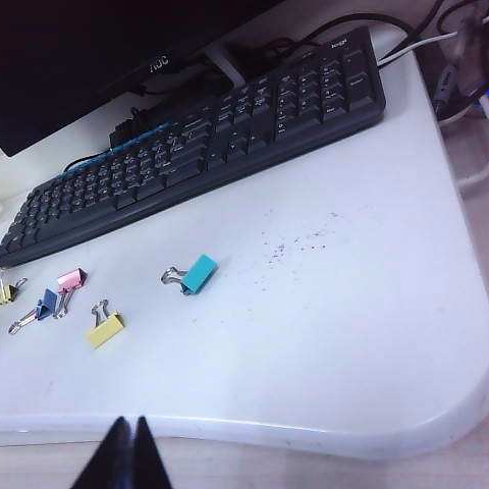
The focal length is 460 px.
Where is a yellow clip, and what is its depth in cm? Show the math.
Location: (105, 330)
Opposite edges: (85, 334), (114, 313)
Span in the image = sqrt((114 - 85)**2 + (334 - 313)**2) = 36 px
Actual span ~ 2.5 cm
Depth = focal length * actual span / span in the image = 460 * 2.5 / 36 = 31.9 cm
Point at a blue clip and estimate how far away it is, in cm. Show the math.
Location: (46, 305)
Opposite edges: (37, 319), (54, 292)
Span in the image = sqrt((54 - 37)**2 + (319 - 292)**2) = 32 px
Actual span ~ 2.8 cm
Depth = focal length * actual span / span in the image = 460 * 2.8 / 32 = 40.2 cm
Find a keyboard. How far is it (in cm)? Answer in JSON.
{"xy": [300, 107], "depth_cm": 37.4}
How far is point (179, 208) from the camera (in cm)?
41.3
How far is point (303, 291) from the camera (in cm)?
24.9
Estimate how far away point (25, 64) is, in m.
0.531
